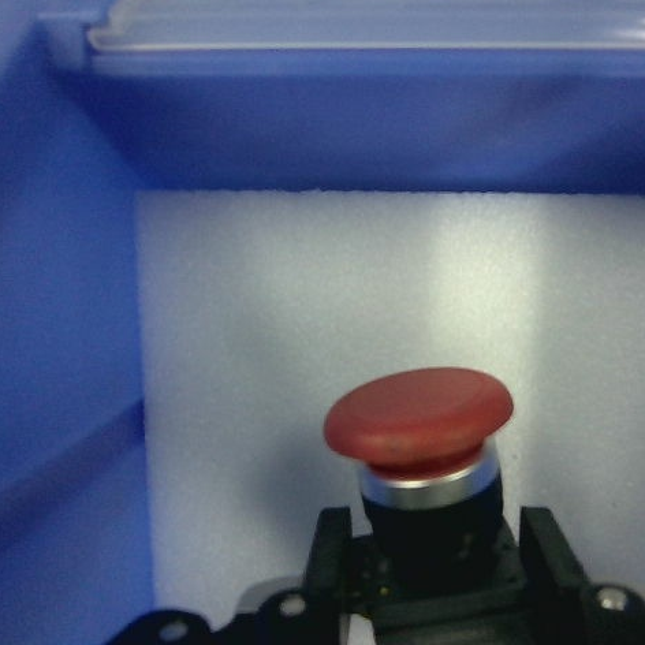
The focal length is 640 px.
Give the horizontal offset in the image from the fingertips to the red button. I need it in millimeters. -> left by 5 mm
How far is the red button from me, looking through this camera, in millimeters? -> around 130 mm
